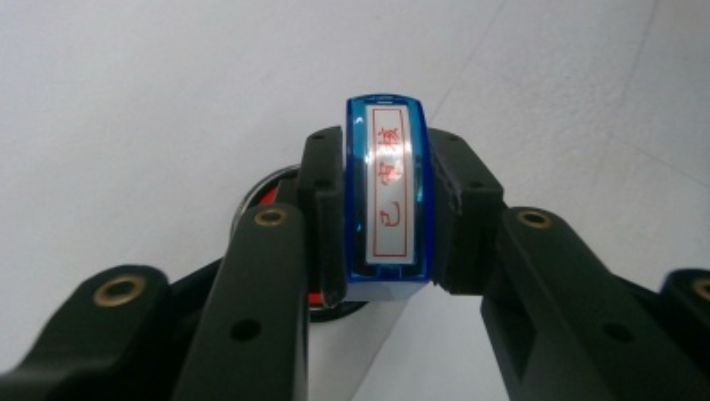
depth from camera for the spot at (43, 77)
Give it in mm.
190 mm
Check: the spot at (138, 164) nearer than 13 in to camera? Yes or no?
yes
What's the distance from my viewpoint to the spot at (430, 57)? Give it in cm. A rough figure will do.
23 cm
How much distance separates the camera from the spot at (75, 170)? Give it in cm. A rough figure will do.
17 cm
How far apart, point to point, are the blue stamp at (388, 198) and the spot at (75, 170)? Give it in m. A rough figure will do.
0.16 m
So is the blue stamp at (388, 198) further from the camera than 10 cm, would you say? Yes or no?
no
